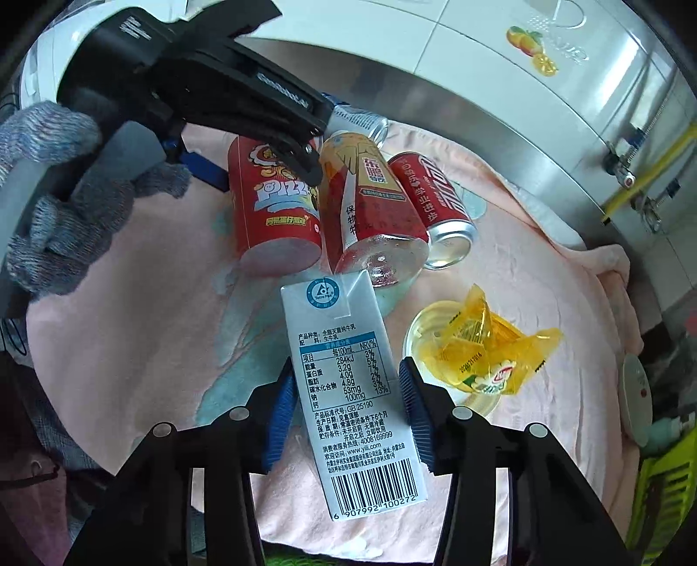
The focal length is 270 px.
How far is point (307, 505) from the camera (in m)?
0.120
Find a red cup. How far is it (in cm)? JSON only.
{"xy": [272, 209], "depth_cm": 15.0}
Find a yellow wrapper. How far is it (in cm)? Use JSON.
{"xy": [488, 348], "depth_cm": 14.9}
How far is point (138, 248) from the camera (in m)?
0.169
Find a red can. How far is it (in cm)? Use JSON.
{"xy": [440, 205], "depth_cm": 19.3}
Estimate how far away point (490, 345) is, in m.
0.150
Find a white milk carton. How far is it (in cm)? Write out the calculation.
Location: (349, 392)
Edge pixels: (301, 408), (398, 383)
Size in the image = √((398 - 301)² + (408 - 383)²) = 100 px
Actual size ≈ 4.0 cm
Depth = focal length · actual size / size in the image = 270 · 4.0 / 100 = 10.8 cm
